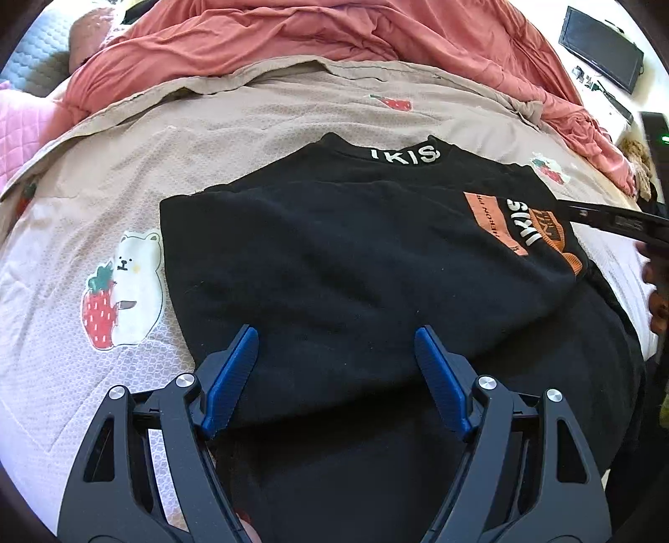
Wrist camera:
Tell me the distance between the camera and the surface at (509, 95). 444 mm
Could you tell me how far apart the surface at (319, 180) and the surface at (458, 456) really are? 192 mm
Estimate the camera's range to the surface at (319, 180). 179 mm
How far is the surface at (143, 200) away from the surface at (131, 262)? 64 mm
distance the surface at (509, 95) and the surface at (266, 341) 768 mm
The surface at (131, 262) or the surface at (266, 341), which one's closer? The surface at (266, 341)
